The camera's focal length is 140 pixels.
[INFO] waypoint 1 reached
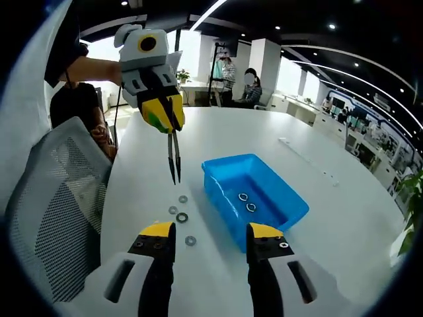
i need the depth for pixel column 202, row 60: 325.3 centimetres
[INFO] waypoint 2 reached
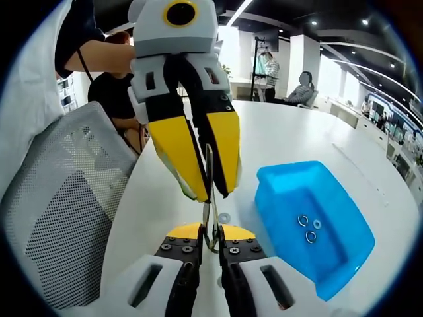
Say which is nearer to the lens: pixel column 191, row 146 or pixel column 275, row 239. Pixel column 191, row 146
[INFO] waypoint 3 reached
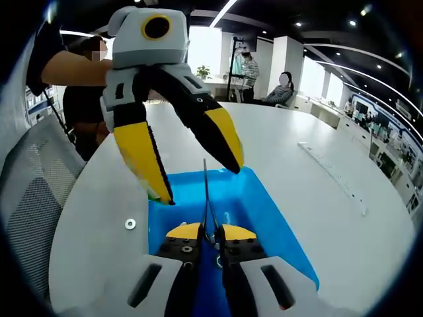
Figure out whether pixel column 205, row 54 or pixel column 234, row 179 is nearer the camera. Pixel column 234, row 179
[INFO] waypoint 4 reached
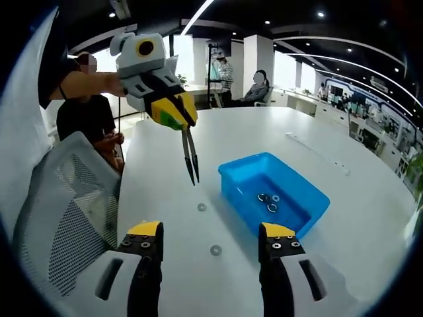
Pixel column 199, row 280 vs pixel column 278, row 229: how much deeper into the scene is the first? 3.7 centimetres
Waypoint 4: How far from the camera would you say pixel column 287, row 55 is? 355.2 centimetres
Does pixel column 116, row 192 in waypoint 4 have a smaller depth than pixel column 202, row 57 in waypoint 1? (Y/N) Y
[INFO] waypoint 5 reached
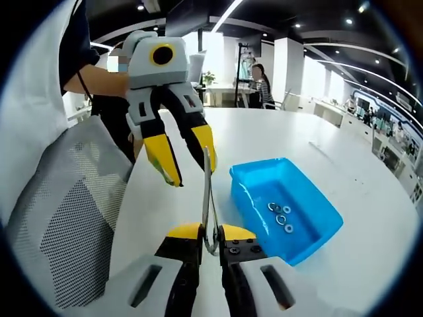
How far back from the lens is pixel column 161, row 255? 5.8 centimetres
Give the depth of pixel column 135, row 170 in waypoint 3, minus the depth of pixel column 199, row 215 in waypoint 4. -14.3 centimetres
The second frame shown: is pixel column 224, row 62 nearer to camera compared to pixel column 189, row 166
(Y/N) N
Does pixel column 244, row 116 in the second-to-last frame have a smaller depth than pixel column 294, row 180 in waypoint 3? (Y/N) N
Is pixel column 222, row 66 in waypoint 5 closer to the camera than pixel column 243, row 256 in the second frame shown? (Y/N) N
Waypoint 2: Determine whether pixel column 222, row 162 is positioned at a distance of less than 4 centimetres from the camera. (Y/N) N
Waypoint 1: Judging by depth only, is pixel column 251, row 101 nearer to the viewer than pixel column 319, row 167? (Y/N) N
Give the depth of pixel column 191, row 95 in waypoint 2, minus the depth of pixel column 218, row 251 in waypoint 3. -3.4 centimetres
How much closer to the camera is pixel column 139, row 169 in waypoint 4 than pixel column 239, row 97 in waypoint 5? 187.0 centimetres
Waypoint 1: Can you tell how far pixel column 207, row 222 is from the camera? 20.3 centimetres
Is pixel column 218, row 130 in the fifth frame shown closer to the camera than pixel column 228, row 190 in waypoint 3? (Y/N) N
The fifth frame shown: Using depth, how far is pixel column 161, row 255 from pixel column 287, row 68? 456.7 centimetres
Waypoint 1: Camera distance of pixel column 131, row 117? 56.6 centimetres
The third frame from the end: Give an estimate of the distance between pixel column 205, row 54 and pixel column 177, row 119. 379.2 centimetres
